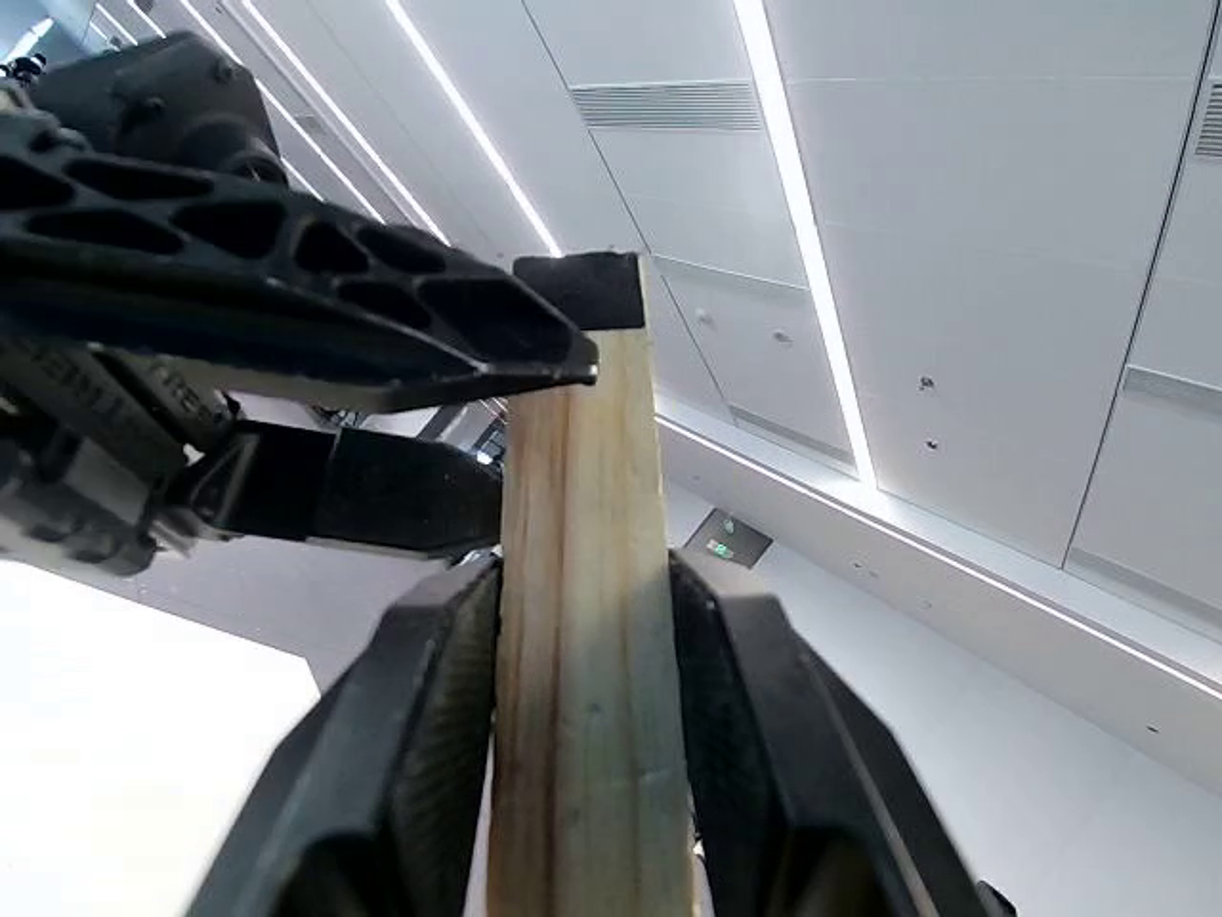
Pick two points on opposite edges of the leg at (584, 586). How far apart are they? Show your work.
Real size ≈ 2.6 cm
Edges: (505, 586), (669, 586)
Size in the image = 669 - 505 = 164 px
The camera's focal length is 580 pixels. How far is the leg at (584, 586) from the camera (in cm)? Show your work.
Depth = focal length * real size / size in the image = 580 * 2.6 / 164 = 9.2 cm
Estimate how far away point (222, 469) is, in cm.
13.5
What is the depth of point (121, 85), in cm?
10.6
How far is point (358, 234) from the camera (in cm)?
7.8
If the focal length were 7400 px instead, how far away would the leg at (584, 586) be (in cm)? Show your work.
Depth = focal length * real size / size in the image = 7400 * 2.6 / 164 = 117.3 cm
